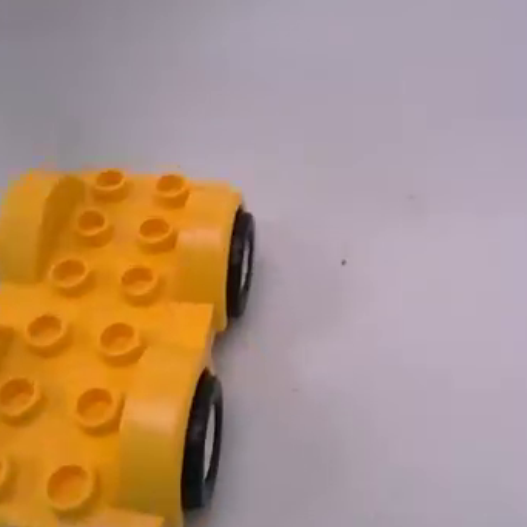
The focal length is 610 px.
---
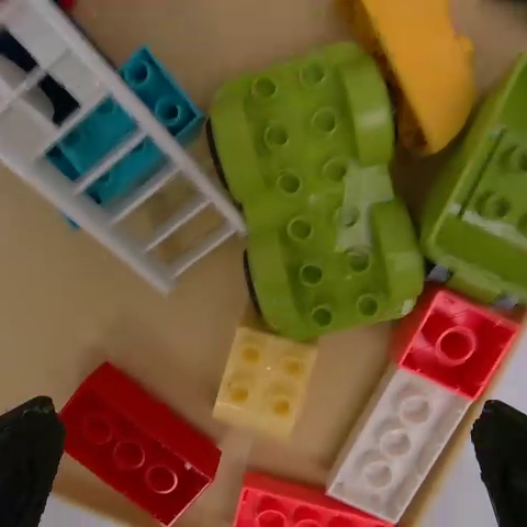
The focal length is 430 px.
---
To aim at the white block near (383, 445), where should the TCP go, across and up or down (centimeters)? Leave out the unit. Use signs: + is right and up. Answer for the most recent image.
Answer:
[4.8, -6.9]
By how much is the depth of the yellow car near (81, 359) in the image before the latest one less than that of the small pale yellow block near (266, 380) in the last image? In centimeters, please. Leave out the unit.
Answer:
4.1
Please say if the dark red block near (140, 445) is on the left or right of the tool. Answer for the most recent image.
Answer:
left
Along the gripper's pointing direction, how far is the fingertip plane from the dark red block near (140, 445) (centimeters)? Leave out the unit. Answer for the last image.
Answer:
5.3
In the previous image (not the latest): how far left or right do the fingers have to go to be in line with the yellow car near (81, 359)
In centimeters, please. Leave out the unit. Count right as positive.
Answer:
-3.7
